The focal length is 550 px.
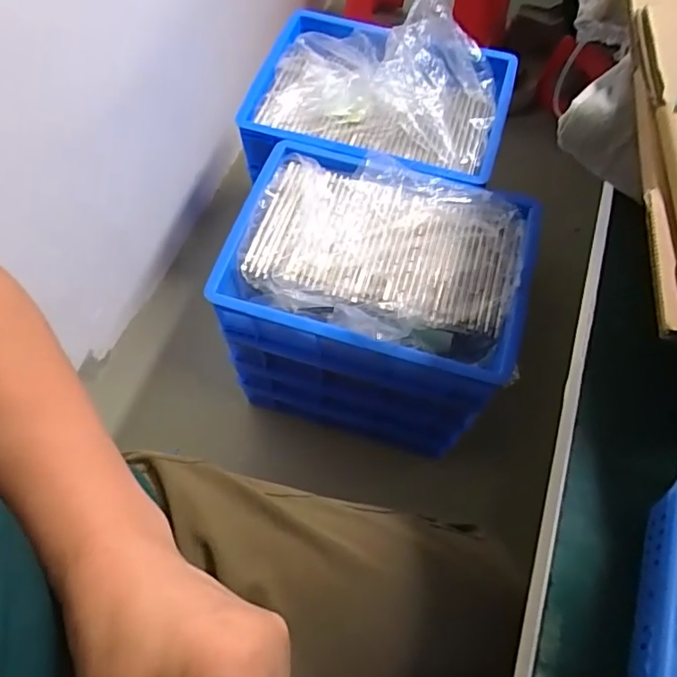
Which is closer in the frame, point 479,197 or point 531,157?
point 479,197

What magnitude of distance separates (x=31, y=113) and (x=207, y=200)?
44.4 cm

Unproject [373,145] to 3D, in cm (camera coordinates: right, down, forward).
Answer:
(5.3, -29.3, 82.8)

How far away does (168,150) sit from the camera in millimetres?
1008

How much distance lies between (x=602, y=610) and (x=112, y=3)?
0.79 meters

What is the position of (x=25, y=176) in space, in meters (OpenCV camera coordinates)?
(-0.550, -0.285, 0.960)

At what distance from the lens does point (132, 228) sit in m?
1.09

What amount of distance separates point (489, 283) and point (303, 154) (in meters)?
0.34

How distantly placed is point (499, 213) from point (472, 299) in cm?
14.0

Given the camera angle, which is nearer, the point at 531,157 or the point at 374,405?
the point at 374,405

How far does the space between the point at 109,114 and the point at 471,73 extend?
0.58m

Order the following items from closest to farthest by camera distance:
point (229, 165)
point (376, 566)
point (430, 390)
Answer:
point (376, 566) < point (430, 390) < point (229, 165)

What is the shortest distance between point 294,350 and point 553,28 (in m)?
1.13

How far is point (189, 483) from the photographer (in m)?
0.42

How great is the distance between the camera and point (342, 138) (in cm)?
84.4

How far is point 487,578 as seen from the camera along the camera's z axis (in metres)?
0.42

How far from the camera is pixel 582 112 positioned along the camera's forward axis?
13.89 inches

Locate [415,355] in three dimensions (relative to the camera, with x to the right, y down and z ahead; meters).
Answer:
(0.097, 0.021, 0.684)

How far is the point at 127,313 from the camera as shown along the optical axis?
1164mm

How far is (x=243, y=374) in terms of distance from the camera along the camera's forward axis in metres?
0.94

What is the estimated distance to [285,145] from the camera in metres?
0.82

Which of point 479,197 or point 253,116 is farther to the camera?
point 253,116

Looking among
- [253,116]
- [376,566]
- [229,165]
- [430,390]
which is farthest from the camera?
[229,165]
